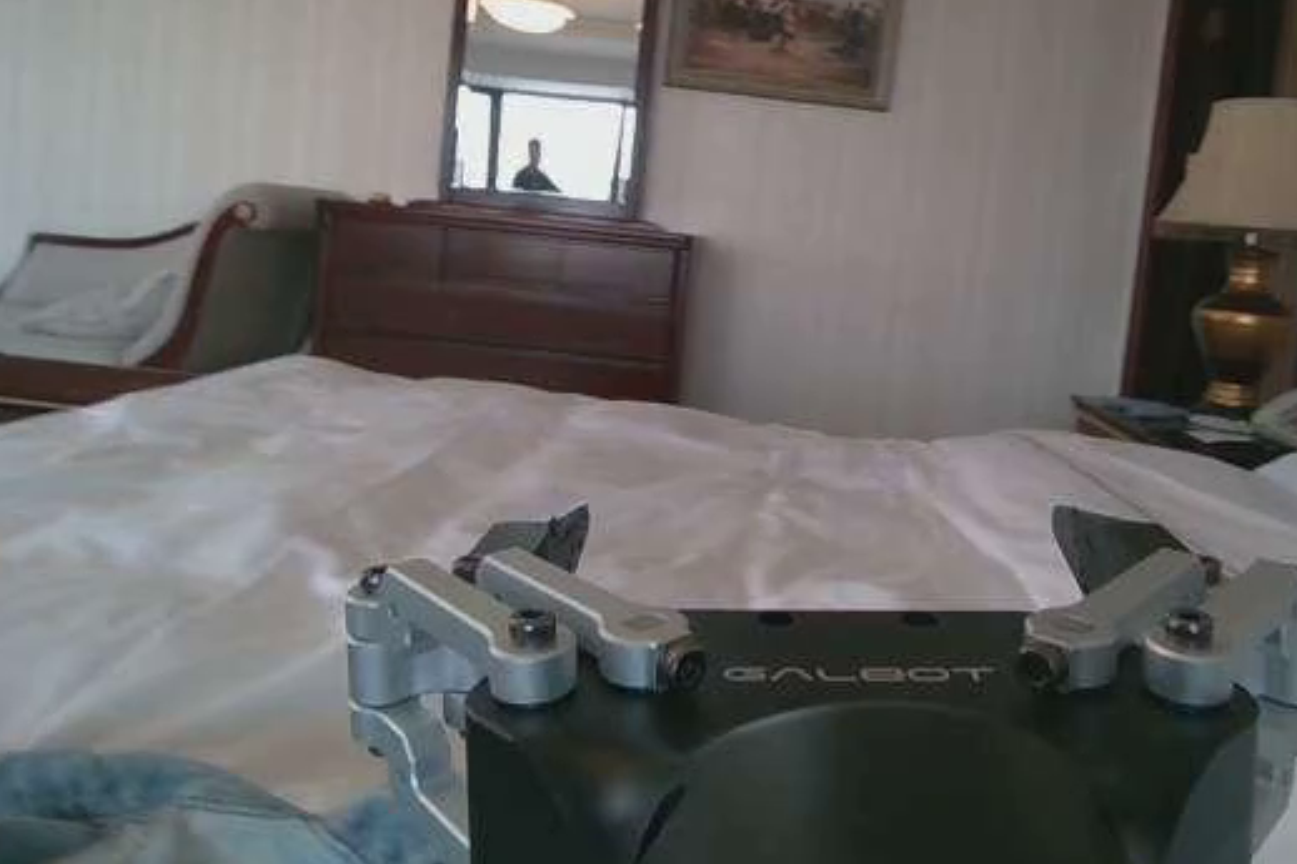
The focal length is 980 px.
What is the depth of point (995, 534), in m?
0.990
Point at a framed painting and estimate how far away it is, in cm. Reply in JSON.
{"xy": [784, 11], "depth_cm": 347.5}
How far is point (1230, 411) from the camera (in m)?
2.190
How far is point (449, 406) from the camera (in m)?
1.352
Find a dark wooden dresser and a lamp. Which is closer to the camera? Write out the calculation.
Dark wooden dresser: at (434, 291), depth ≈ 304.2 cm
Lamp: at (1258, 186), depth ≈ 211.9 cm
Depths: 211.9 < 304.2
Closer to the camera: lamp
